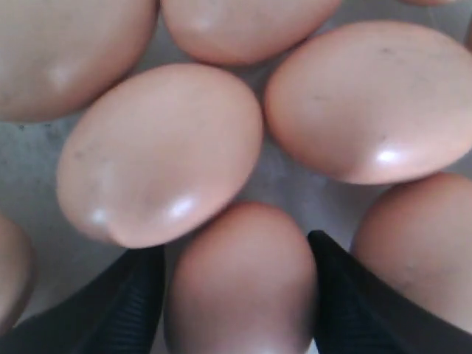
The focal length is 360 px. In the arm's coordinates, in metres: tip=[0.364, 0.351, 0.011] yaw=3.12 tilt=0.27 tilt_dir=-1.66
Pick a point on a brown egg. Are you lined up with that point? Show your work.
Brown egg: at (369, 103)
Where the gripper would land: (233, 257)
Error right in the picture ≈ 0.027 m
Error up in the picture ≈ 0.050 m
Picture right, in the arm's axes = (cos(yaw), sin(yaw)) = (cos(3.12), sin(3.12)) = (-1.000, 0.022)
Picture up, in the arm's axes = (-sin(yaw), cos(yaw)) = (-0.022, -1.000)
Move = error right × picture right + error up × picture up = 0.027 × (-1.000, 0.022) + 0.050 × (-0.022, -1.000) = (-0.028, -0.049) m
Goal = tip + move = (0.364, 0.351) + (-0.028, -0.049) = (0.336, 0.302) m
Distance to move = √((-0.028)² + (-0.049)²) = 0.056 m
Lined up (within 0.02 m)? 0.056 ≥ 0.02, so no
